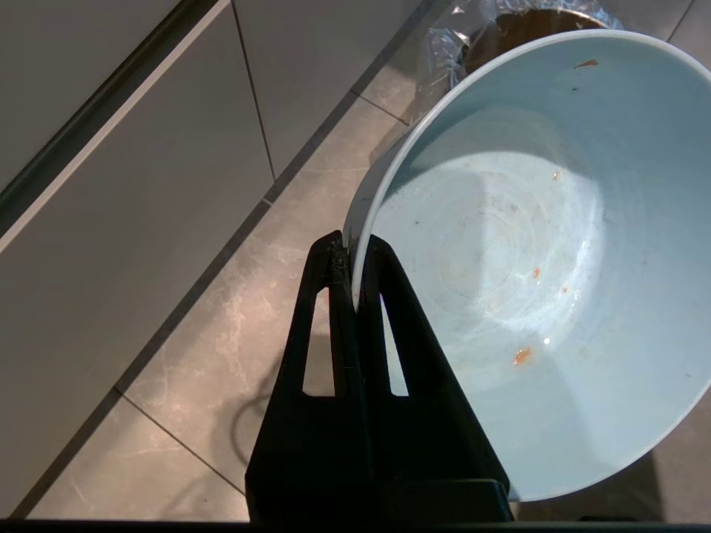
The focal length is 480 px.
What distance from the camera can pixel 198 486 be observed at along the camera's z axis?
615 millimetres

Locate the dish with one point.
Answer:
[563, 244]

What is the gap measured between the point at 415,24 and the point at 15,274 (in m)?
0.739

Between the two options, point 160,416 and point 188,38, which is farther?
point 160,416

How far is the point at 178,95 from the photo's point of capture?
1.139 ft

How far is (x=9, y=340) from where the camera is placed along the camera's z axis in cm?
32.4

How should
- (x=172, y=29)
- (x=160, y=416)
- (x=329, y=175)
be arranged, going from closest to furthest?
1. (x=172, y=29)
2. (x=160, y=416)
3. (x=329, y=175)

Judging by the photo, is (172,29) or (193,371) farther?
(193,371)

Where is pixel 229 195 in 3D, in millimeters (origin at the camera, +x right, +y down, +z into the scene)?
(-144, -80, 534)

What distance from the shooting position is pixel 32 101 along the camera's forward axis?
0.783ft

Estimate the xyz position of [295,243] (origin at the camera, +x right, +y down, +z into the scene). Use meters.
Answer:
(-0.093, -0.034, 0.716)

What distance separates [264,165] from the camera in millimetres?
572

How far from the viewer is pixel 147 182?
14.72 inches

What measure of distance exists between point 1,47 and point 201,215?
29.4 cm

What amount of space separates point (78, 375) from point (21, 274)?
0.187m

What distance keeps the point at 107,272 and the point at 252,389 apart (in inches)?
12.48

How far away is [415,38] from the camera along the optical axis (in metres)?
0.820

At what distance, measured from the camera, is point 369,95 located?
2.609ft
